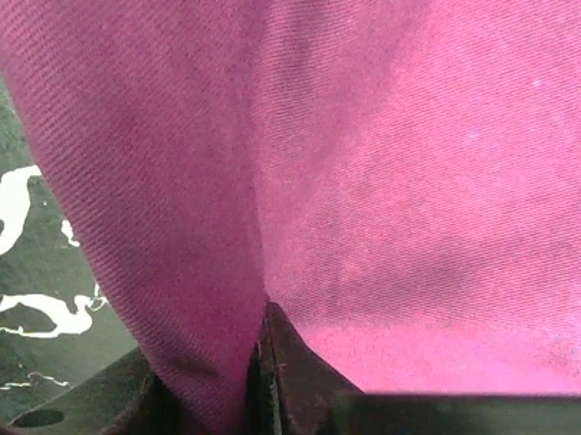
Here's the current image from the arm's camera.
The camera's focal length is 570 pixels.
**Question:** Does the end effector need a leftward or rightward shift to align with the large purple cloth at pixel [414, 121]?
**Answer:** Right.

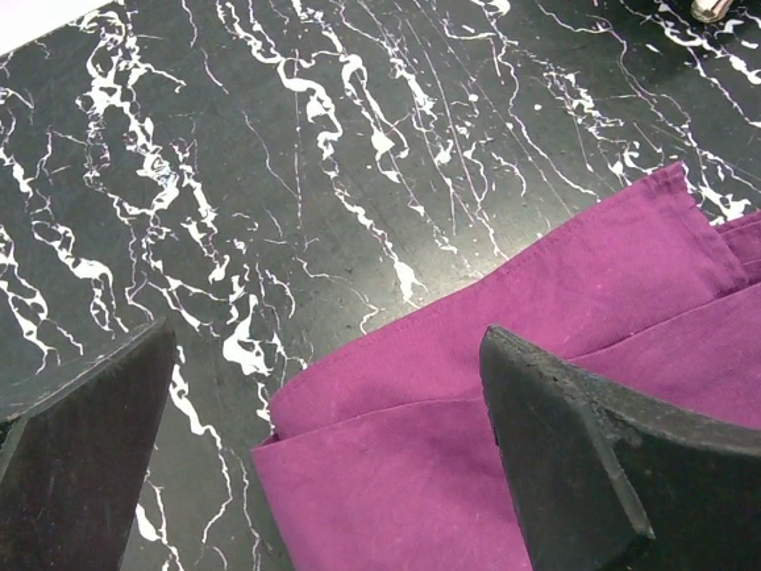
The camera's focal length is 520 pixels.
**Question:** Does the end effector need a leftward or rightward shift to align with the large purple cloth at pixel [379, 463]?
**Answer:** Right.

